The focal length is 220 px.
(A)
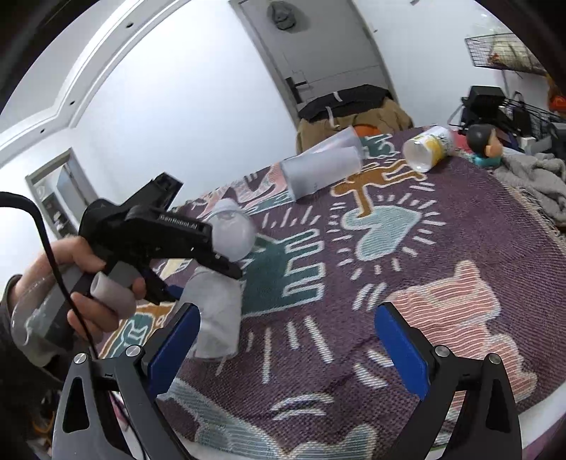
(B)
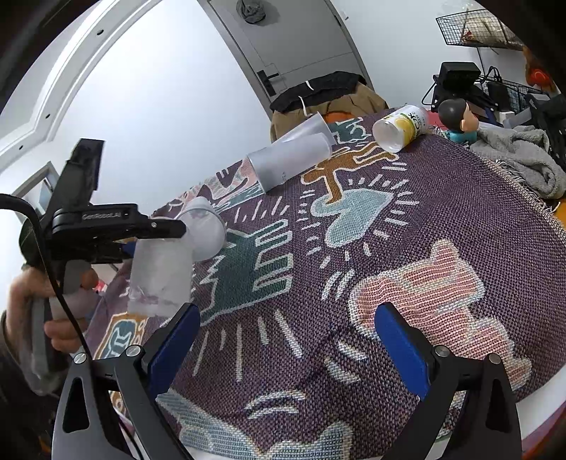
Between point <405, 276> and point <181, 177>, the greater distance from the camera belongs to point <181, 177>.
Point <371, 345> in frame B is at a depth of 13.0 cm.
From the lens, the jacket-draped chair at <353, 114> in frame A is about 88.8 cm away.
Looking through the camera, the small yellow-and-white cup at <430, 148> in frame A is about 27.4 cm away.
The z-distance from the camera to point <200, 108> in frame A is 149.9 cm.
